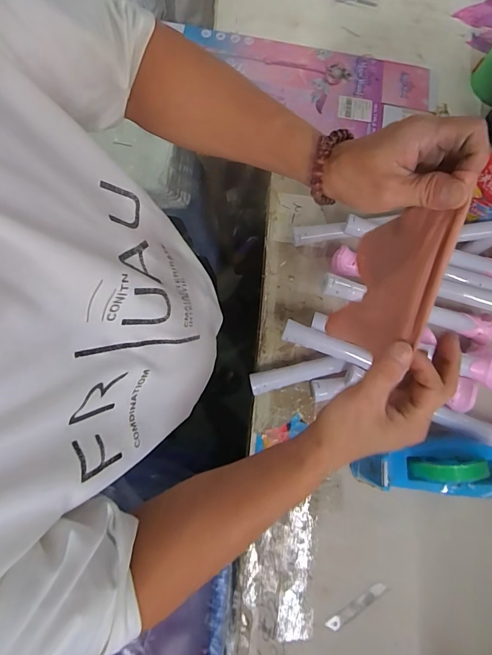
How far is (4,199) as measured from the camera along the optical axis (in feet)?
0.64

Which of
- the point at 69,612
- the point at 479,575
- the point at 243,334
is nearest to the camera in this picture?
the point at 69,612

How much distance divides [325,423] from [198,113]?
27.4 cm

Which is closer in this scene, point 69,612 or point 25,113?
point 25,113

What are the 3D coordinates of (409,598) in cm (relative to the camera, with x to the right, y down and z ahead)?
(24.9, 39.9, 55.1)

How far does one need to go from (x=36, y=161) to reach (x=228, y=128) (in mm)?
146

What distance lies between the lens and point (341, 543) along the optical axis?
1.864 feet

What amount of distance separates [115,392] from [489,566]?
609mm

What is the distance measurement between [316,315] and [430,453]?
0.26 m

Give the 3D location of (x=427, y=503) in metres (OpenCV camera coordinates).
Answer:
(0.289, 0.271, 0.562)

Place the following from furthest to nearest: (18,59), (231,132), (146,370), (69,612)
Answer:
(146,370)
(231,132)
(69,612)
(18,59)

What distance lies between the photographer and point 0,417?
0.20 meters

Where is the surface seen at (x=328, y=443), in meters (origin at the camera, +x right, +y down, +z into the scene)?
(0.067, 0.089, 0.286)

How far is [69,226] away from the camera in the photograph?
9.27 inches

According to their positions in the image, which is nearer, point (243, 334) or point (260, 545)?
point (260, 545)

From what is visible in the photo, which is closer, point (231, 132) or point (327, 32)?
point (231, 132)

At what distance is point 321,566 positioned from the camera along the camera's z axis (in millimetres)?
563

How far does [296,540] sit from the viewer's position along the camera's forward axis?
0.56m

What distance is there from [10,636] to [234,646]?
44.5 cm

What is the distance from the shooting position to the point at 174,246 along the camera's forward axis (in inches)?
14.71

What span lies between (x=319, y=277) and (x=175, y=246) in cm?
32.8

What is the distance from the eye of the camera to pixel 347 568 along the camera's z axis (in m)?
0.56

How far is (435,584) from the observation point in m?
0.55
